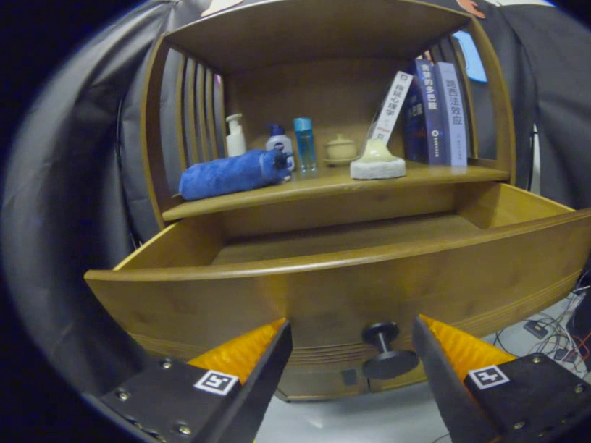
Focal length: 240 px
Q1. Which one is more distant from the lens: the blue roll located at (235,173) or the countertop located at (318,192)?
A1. the blue roll

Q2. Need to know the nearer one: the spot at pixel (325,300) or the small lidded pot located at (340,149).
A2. the spot at pixel (325,300)

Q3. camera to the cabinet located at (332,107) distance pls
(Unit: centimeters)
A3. roughly 55.0 cm

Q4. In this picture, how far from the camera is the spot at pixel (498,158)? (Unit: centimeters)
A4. roughly 26.0 cm

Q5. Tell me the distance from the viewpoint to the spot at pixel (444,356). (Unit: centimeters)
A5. roughly 7.4 cm

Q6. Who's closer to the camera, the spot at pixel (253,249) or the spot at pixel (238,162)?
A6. the spot at pixel (238,162)

